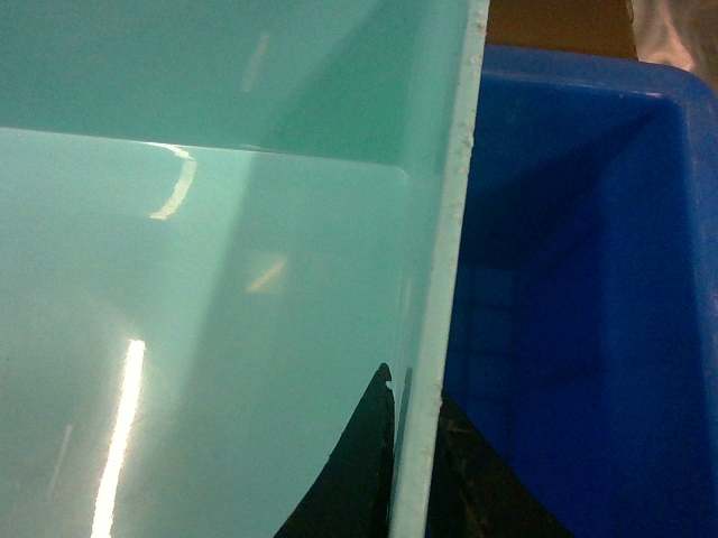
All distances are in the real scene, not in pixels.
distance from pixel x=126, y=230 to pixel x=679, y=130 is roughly 20.9 cm
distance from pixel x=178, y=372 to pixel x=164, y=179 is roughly 7.7 cm
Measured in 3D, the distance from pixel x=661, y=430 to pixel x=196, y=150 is 19.4 cm.
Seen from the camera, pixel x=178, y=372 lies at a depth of 15.9 cm.
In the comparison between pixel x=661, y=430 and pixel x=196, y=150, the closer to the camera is pixel x=661, y=430.
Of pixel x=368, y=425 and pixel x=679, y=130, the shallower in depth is pixel x=368, y=425.
